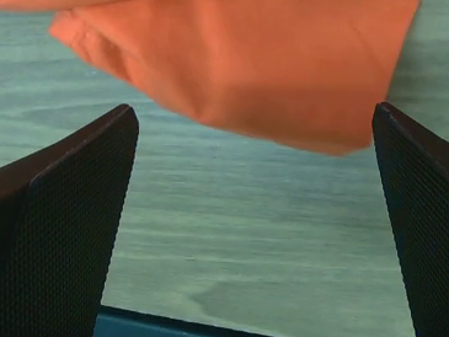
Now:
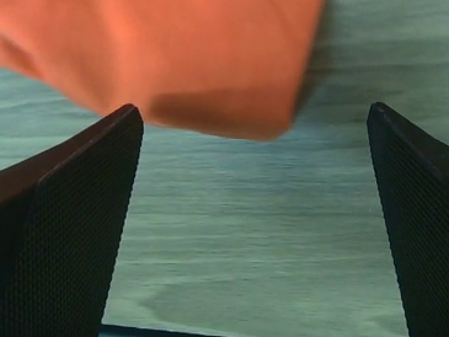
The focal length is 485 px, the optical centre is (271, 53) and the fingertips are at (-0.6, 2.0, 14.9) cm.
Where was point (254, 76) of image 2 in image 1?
[336, 96]
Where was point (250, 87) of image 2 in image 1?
[332, 105]
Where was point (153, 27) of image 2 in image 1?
[247, 45]
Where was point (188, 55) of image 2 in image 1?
[277, 73]
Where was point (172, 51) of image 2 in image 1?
[264, 68]
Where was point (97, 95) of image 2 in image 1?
[192, 102]
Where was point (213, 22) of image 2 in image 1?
[304, 46]
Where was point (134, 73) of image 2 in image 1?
[226, 84]
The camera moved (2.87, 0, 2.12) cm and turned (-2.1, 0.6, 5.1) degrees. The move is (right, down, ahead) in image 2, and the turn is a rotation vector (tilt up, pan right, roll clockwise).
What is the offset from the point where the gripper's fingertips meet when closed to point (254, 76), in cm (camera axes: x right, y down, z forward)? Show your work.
Same point in image 1: (336, 96)
Lens distortion: small
Without the rotation = (336, 96) rotated by (2.1, -0.6, -5.1) degrees = (333, 72)
Disparity in x = 333 - 254 = 79 px
Pixels from centre = 333 - 271 = 62 px
Depth = (focal length * move right - pixels from centre * move ahead) / disparity = (485 * 2.87 - 62 * 2.12) / 79 = (1391.95 - 131.44) / 79 = 1260.51 / 79 = 16.0 cm
Right of the camera = (x - centre x) * depth / focal length = (254 - 271) * 16.0 / 485 = -0.6 cm
Down from the camera = (y - centre y) * depth / focal length = (76 - 53) * 16.0 / 485 = 0.8 cm
Offset = (right, down, depth) - fingertips = (-0.6, 0.8, 16.0) - (-0.6, 2.0, 14.9) = (0.0, -1.2, 1.1) cm
Would closing now pinch that exact spot? no
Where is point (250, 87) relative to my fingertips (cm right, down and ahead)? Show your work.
Same point in image 1: (332, 105)
Lens distortion: small
Without the rotation = (332, 105) rotated by (2.1, -0.6, -5.1) degrees = (330, 82)
Disparity in x = 330 - 250 = 80 px
Pixels from centre = 330 - 271 = 59 px
Depth = (focal length * move right - pixels from centre * move ahead) / disparity = (485 * 2.87 - 59 * 2.12) / 80 = (1391.95 - 125.08) / 80 = 1266.87 / 80 = 15.8 cm
Right of the camera = (x - centre x) * depth / focal length = (250 - 271) * 15.8 / 485 = -0.7 cm
Down from the camera = (y - centre y) * depth / focal length = (87 - 53) * 15.8 / 485 = 1.1 cm
Offset = (right, down, depth) - fingertips = (-0.7, 1.1, 15.8) - (-0.6, 2.0, 14.9) = (-0.1, -0.9, 0.9) cm
Would closing now pinch that exact spot? maybe
